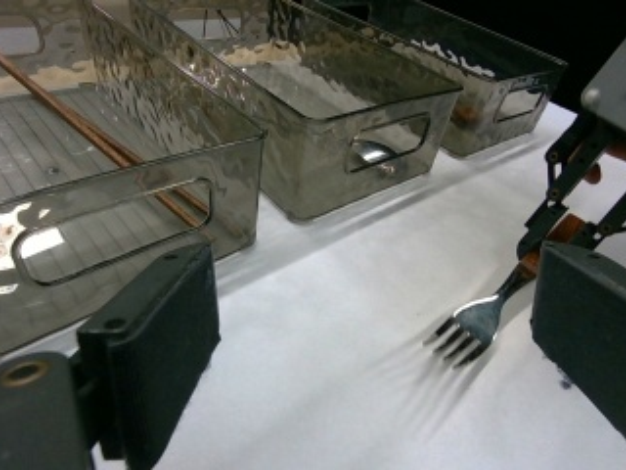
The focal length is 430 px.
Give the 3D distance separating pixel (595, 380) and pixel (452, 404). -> 13.8 centimeters
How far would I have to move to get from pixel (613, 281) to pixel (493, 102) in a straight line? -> 33.6 centimeters
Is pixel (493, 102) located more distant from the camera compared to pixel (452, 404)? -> Yes
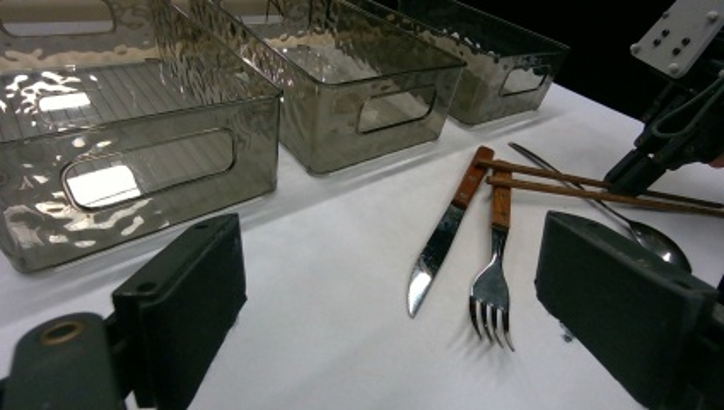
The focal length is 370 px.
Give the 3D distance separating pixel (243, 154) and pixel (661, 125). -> 33.2 centimeters
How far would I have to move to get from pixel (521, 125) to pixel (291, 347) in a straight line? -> 36.4 centimeters
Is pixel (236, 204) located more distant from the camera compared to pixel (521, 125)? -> No
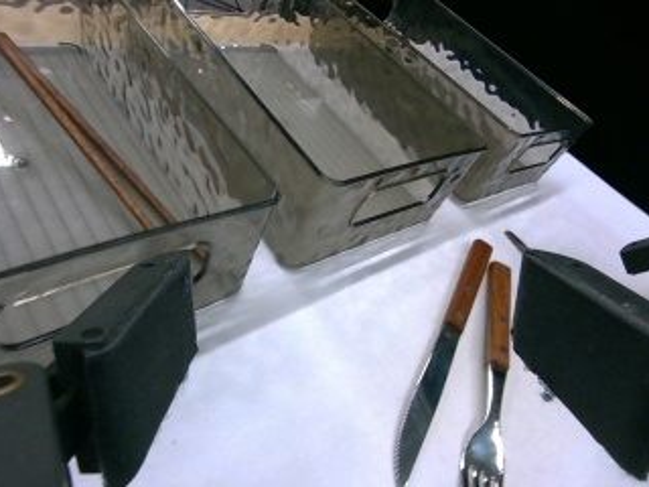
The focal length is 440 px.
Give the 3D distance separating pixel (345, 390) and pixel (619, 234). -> 38.2 centimeters
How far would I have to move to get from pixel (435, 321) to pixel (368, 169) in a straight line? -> 14.6 centimeters
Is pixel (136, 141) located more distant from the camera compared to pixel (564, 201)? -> No
